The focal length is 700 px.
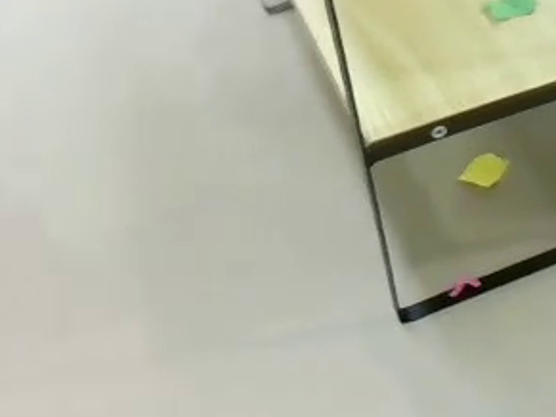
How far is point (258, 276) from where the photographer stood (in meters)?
0.509

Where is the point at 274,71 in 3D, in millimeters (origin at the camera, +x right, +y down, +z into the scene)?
(-5, -130, 656)

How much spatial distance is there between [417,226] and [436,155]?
6.7cm

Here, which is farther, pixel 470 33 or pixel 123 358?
pixel 123 358

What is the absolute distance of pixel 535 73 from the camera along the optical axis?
315 millimetres

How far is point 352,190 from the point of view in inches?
20.78

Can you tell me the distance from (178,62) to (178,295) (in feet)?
0.979

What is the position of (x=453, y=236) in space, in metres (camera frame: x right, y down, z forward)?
(0.120, 0.018, 0.469)

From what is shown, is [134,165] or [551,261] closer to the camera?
[551,261]

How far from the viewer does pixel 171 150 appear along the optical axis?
63.8 centimetres

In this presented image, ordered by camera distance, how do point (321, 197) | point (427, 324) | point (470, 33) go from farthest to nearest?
1. point (321, 197)
2. point (427, 324)
3. point (470, 33)

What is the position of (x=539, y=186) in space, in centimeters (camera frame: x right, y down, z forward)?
(18.4, -1.7, 46.9)

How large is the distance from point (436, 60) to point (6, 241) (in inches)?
18.71

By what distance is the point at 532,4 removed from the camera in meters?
0.348

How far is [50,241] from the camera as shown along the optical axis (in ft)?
2.048

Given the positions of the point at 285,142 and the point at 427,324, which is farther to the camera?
the point at 285,142

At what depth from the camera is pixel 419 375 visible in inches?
16.26

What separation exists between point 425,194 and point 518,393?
0.171 metres

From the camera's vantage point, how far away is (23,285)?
60.4 centimetres

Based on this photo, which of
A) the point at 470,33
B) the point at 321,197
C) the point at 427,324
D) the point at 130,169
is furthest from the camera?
the point at 130,169

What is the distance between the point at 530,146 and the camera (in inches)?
19.48

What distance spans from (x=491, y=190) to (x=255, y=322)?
19.3 centimetres

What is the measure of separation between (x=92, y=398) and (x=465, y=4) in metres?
0.373
